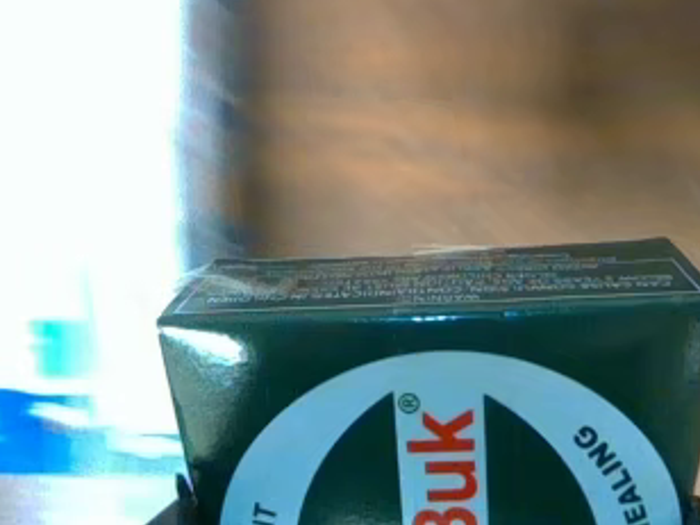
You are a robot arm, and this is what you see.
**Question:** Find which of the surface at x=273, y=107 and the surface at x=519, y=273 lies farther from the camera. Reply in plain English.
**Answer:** From the camera's viewpoint, the farther of the surface at x=273, y=107 and the surface at x=519, y=273 is the surface at x=273, y=107.

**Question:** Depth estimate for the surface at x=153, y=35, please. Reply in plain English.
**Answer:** The camera sees the surface at x=153, y=35 at a depth of 228mm.

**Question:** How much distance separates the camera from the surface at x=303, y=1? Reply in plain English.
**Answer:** The camera depth at the surface at x=303, y=1 is 269mm.

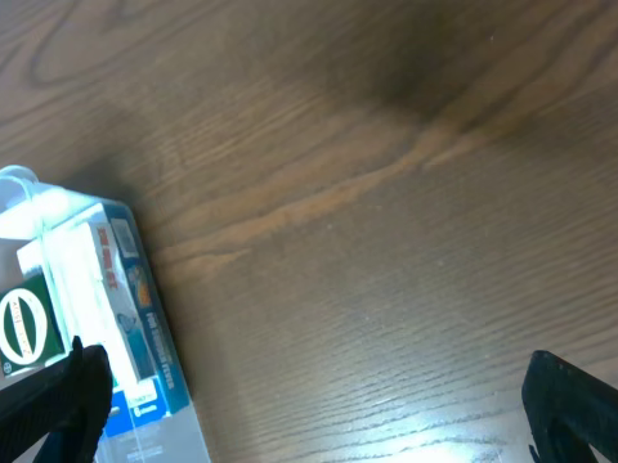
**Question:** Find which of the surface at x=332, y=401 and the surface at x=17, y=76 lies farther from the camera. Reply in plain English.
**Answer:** From the camera's viewpoint, the farther of the surface at x=332, y=401 and the surface at x=17, y=76 is the surface at x=17, y=76.

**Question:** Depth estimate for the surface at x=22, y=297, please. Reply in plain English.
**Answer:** The camera sees the surface at x=22, y=297 at a depth of 313mm.

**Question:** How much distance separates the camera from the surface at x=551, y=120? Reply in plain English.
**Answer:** The camera depth at the surface at x=551, y=120 is 254mm.

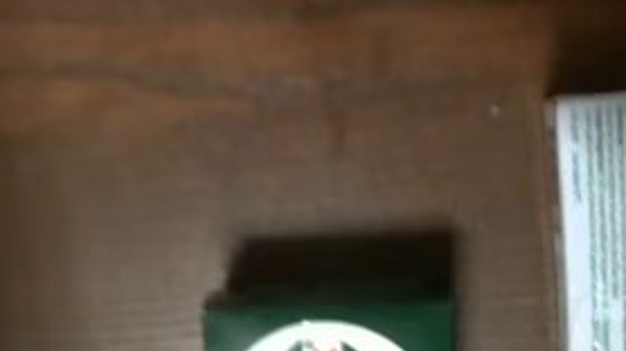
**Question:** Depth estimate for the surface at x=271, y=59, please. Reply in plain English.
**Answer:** The camera sees the surface at x=271, y=59 at a depth of 194mm.

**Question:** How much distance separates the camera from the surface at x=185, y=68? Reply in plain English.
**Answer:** The camera depth at the surface at x=185, y=68 is 198mm.

